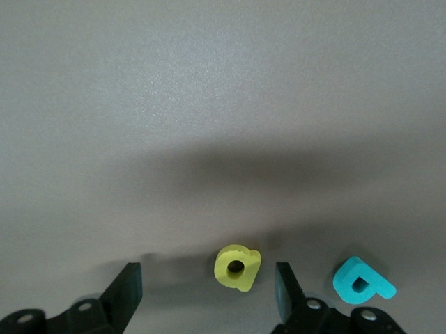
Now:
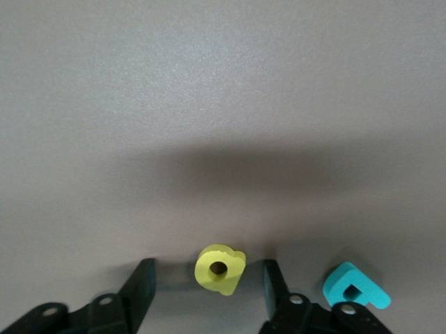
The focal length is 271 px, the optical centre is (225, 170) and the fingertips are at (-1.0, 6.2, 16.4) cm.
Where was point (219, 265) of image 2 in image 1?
[236, 263]
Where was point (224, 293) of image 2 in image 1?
[242, 290]
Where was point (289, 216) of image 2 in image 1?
[297, 214]
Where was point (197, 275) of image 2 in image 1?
[216, 273]
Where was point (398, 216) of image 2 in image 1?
[399, 212]
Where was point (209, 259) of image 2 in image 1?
[227, 259]
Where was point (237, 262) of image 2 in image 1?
[253, 260]
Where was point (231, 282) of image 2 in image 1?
[248, 279]
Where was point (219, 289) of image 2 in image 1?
[237, 286]
